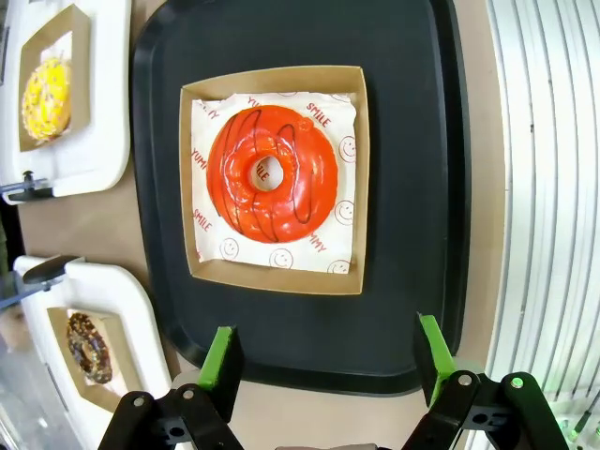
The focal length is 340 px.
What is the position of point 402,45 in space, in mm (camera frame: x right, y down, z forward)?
(72, -130, 207)

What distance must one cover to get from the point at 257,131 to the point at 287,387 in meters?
0.214

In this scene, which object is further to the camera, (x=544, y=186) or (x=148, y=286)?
(x=148, y=286)

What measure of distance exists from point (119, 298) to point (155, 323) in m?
0.062

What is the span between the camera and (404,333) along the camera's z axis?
0.250m

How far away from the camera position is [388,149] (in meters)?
0.226

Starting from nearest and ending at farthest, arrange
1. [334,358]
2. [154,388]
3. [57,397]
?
1. [334,358]
2. [154,388]
3. [57,397]

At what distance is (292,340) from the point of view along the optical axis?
0.279 metres

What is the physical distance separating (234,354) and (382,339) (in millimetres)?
160

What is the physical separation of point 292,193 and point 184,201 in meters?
0.094

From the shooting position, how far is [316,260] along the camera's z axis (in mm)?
248

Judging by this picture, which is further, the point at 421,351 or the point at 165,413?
the point at 421,351

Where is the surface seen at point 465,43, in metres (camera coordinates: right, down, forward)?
(0.115, -0.130, 0.193)

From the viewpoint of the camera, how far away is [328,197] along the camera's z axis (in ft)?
0.717

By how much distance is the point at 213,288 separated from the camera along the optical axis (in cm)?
29.1

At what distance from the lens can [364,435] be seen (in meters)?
0.281

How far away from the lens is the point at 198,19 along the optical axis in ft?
0.801

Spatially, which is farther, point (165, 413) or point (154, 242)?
point (154, 242)

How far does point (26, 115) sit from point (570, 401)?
76.1cm

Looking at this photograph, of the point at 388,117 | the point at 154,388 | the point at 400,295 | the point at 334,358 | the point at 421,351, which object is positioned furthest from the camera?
the point at 154,388

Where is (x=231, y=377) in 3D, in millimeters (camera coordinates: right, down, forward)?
(-27, 57, 121)

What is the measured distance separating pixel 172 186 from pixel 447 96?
0.761 ft

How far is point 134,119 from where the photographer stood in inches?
10.55
